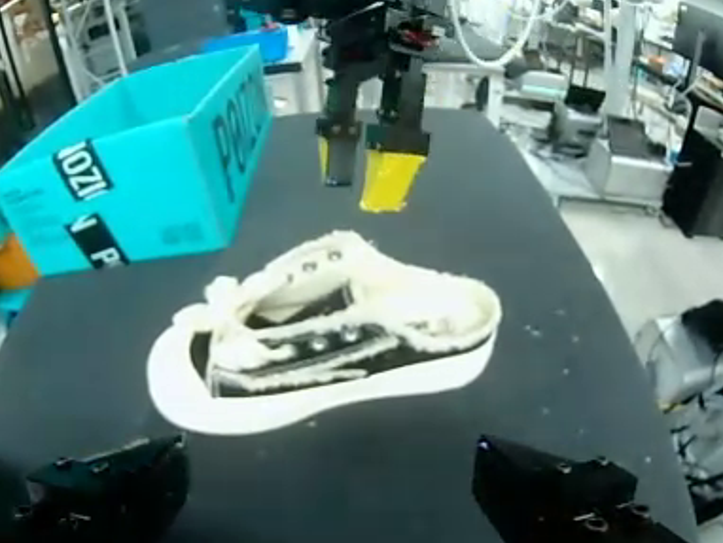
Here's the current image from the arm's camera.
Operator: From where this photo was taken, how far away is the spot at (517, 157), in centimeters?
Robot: 57.0 cm
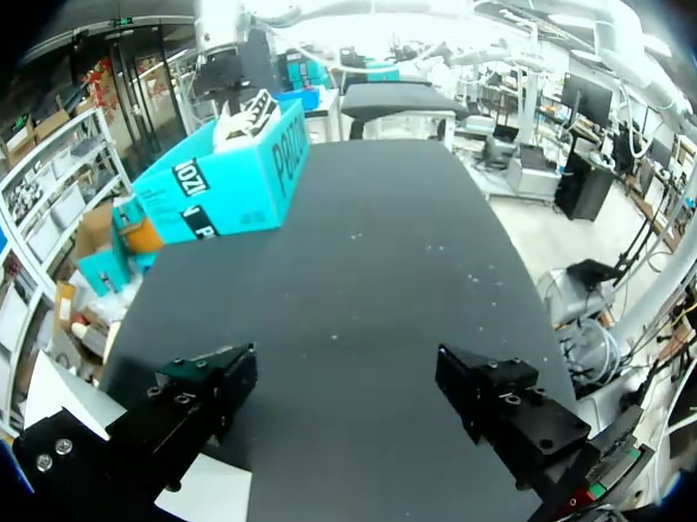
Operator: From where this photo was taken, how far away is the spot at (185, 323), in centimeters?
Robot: 30.1 cm
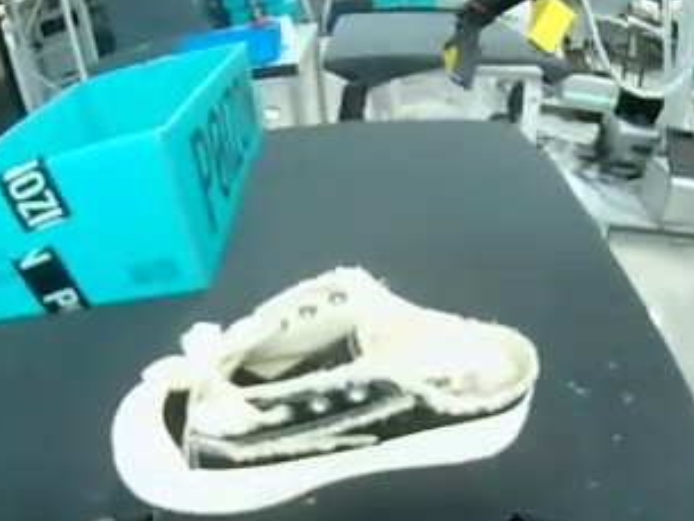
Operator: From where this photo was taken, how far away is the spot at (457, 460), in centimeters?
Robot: 26.7 cm
